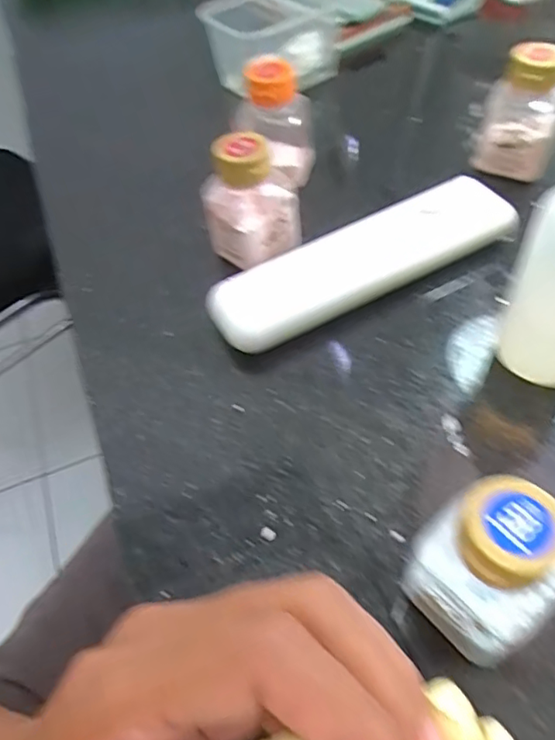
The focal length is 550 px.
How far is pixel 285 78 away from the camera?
0.334m

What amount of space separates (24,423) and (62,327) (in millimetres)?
216

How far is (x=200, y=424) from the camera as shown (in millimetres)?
272

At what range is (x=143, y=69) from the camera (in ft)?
2.247

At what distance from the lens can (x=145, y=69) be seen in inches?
27.01

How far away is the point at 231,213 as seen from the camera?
1.028 ft

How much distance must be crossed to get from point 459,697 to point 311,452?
12.6 centimetres

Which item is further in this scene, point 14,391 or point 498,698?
point 14,391

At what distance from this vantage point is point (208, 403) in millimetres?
279

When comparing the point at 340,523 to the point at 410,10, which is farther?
the point at 410,10

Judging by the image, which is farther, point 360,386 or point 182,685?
point 360,386

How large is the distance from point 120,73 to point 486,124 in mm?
488

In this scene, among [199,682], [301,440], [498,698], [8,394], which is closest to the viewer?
[199,682]

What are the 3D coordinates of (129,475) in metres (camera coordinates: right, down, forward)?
(-0.070, 0.050, 0.259)

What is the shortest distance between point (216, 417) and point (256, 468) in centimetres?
3.4

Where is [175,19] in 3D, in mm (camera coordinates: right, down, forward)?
(-117, -402, 627)

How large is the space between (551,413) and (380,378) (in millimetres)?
82

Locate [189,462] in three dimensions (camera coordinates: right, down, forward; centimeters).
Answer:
(-4.2, 4.4, 26.1)

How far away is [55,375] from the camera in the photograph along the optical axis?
96.2 cm

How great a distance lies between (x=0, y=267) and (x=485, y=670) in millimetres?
1086

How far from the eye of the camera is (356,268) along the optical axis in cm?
32.5

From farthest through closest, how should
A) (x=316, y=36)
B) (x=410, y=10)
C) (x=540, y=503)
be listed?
1. (x=410, y=10)
2. (x=316, y=36)
3. (x=540, y=503)

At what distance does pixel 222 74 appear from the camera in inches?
18.81
